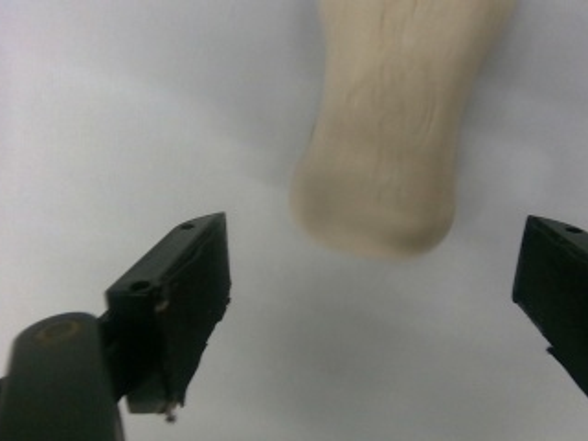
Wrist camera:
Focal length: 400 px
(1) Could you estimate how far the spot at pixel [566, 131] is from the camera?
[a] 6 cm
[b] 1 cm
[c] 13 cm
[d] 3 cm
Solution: c
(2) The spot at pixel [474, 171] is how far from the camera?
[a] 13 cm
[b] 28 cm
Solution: a
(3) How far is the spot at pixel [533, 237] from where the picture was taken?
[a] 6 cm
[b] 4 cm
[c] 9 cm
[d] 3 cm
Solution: c
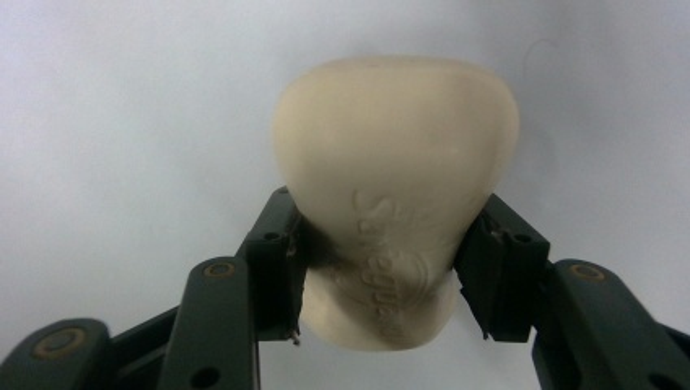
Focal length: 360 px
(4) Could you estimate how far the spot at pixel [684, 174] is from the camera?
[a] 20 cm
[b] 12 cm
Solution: b
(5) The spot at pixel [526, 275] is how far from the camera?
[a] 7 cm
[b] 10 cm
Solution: a
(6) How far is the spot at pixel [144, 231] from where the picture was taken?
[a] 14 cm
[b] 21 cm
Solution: a
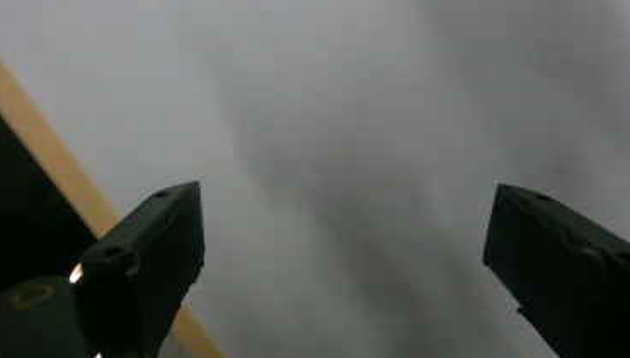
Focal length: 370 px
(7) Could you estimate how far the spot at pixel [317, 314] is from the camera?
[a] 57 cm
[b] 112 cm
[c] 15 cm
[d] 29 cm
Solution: c
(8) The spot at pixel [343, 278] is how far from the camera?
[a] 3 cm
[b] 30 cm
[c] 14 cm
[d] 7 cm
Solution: c
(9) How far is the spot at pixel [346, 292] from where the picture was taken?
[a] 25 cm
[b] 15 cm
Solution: b
